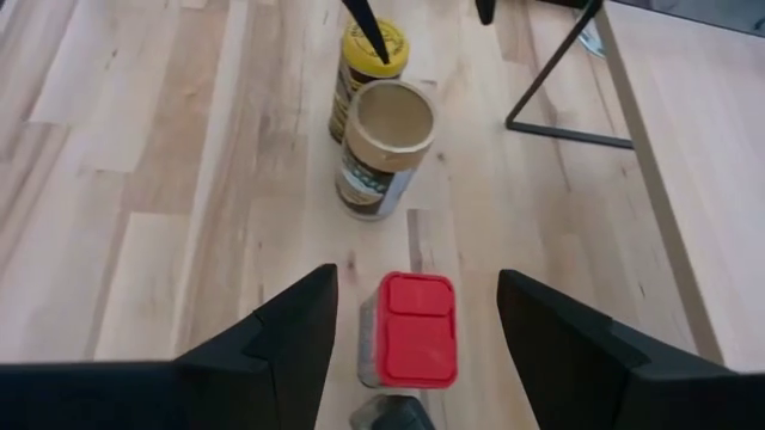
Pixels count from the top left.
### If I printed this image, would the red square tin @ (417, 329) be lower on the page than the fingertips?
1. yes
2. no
1.

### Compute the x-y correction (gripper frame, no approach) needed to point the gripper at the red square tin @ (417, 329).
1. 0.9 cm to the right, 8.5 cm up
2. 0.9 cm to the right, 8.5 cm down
2.

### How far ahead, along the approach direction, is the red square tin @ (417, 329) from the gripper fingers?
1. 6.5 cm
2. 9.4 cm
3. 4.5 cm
2.

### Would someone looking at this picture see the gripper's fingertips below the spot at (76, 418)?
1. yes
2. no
2.

